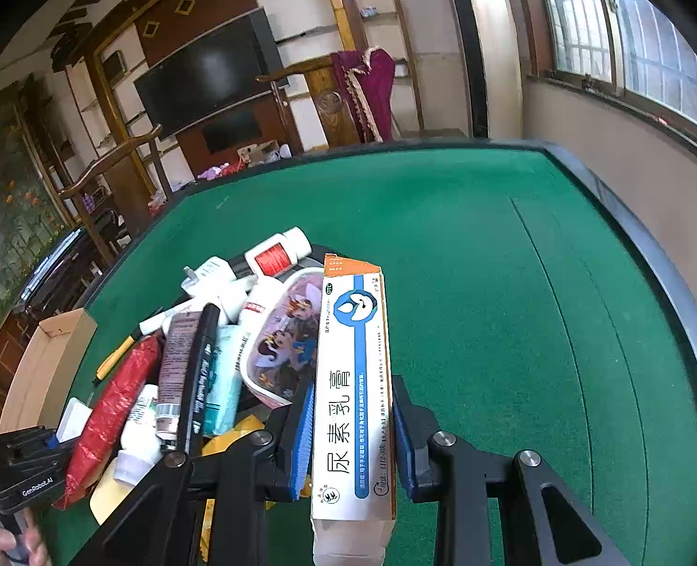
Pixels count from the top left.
(1) Estimate the distance between the camera and the surface at [117, 245]. Tell me briefly.
Solution: The surface at [117, 245] sits about 1925 millimeters away.
(2) Estimate the distance between the camera and the surface at [321, 110]. Tell me briefly.
Solution: The surface at [321, 110] sits about 956 millimeters away.
(3) Estimate the distance between the camera and the surface at [223, 110]. Tell me briefly.
Solution: The surface at [223, 110] sits about 1821 millimeters away.
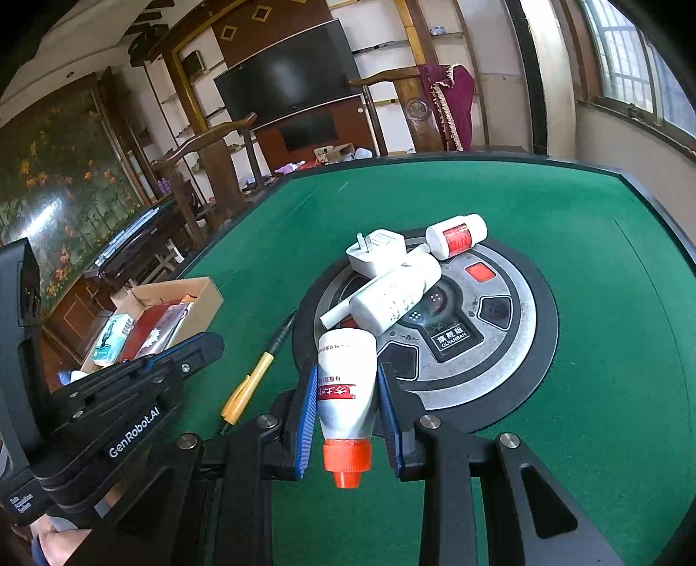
(4) Estimate the distance between the camera and the surface at [321, 210]. Tell me briefly.
Solution: The surface at [321, 210] sits about 420 millimeters away.
(5) Estimate the distance between the camera and the surface at [193, 346]. Tell me briefly.
Solution: The surface at [193, 346] sits about 145 millimeters away.
(6) Estimate the distance between the camera and the surface at [509, 142]. Tell me briefly.
Solution: The surface at [509, 142] sits about 1497 millimeters away.
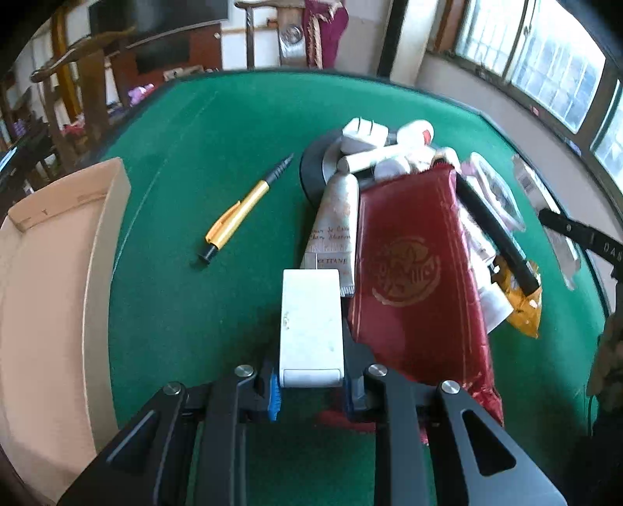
(7) Estimate the distance between the camera and the surface at [256, 273]. Tell me briefly.
Solution: The surface at [256, 273] sits about 150 millimeters away.
(8) Estimate the distance between the camera and the surface at [468, 382]. Tell me briefly.
Solution: The surface at [468, 382] sits about 74 millimeters away.
(9) Estimate the distance between the camera and the surface at [278, 321]. Tell me briefly.
Solution: The surface at [278, 321] sits about 134 millimeters away.
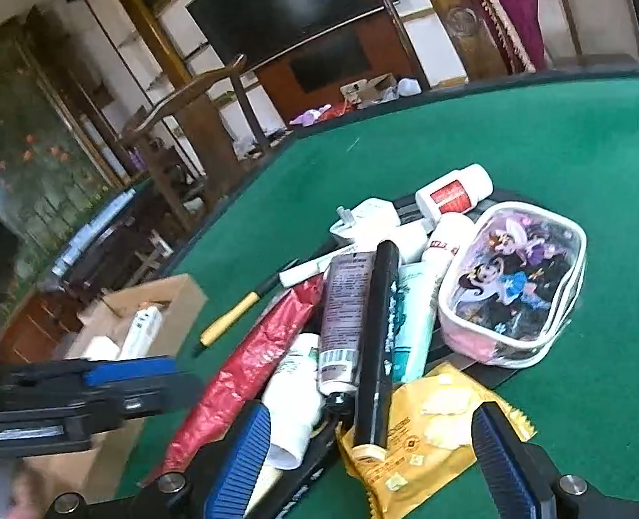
(10) Estimate the distance between the camera and the surface at [245, 384]. Tell me briefly.
Solution: The surface at [245, 384] sits about 205 millimeters away.
(11) Estimate the distance between the camera and the surface at [47, 241]. Tell me briefly.
Solution: The surface at [47, 241] sits about 2547 millimeters away.
(12) Estimate the distance between the camera and the surface at [450, 462]. Tell me briefly.
Solution: The surface at [450, 462] sits about 141 millimeters away.
